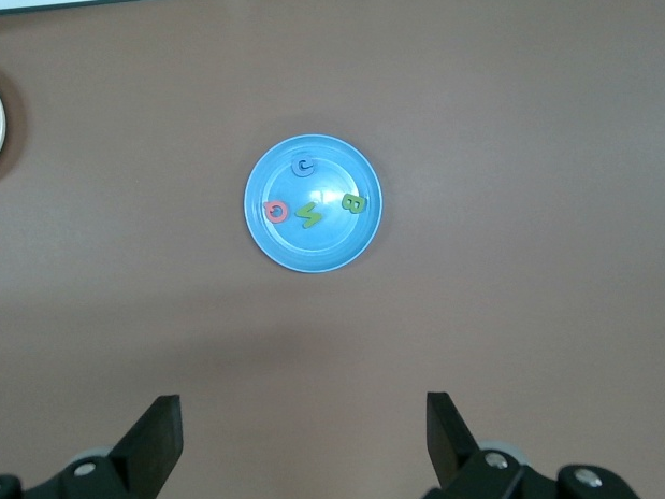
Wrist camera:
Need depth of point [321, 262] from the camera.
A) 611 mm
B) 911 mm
A
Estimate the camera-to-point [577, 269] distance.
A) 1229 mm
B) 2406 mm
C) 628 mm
C
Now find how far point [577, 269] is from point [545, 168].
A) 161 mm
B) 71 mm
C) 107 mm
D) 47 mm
A
